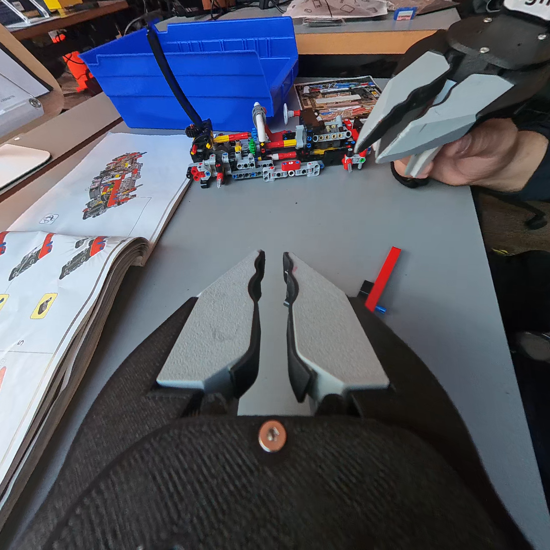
Find the distance between the spot at (x=103, y=334) and the camera. In cm, please.
Answer:
Maybe 19.1 cm.
Estimate how far from the lens the spot at (x=74, y=280) is. In cm, please.
Answer:
The spot at (x=74, y=280) sits about 19.0 cm away.
Does the spot at (x=444, y=46) lie farther from the camera than the spot at (x=356, y=170)?
Answer:
No
What depth does the camera see the spot at (x=93, y=399) at in cm?
Answer:
16.3 cm, roughly.
Compare the depth of the spot at (x=175, y=62) and the spot at (x=493, y=516); which is closer to the camera?
Answer:
The spot at (x=493, y=516) is closest.
